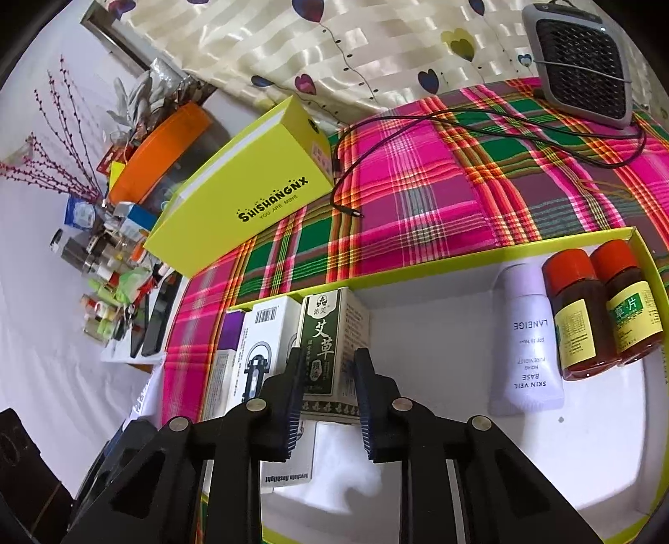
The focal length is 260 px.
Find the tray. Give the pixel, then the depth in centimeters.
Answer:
[425,321], 13.8 centimeters

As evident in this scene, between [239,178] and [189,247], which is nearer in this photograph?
[239,178]

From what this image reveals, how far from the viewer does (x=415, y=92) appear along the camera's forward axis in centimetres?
33.4

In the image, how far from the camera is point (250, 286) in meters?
0.257

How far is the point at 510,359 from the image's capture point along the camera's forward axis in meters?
0.092

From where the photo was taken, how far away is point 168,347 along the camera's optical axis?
298 mm

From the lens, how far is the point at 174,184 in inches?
17.23

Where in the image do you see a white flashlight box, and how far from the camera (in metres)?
(263, 336), 0.137 metres

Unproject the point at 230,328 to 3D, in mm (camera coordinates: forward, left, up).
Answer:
(172, 75, -40)

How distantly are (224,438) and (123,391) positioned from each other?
1024 mm

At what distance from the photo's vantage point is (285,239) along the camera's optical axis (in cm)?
26.9

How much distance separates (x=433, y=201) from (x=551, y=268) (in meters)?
0.114

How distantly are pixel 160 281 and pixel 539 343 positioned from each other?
0.616m

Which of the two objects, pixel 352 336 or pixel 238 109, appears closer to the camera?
pixel 352 336

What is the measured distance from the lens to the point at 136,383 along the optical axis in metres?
0.704

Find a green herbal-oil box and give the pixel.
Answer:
[330,331]

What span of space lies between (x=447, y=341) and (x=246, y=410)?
104mm

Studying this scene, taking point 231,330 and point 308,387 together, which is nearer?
point 308,387

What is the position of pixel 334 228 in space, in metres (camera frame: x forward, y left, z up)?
(0.232, 0.000, 0.039)

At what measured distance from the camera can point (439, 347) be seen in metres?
0.126

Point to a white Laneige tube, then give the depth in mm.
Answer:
[527, 344], 89 mm
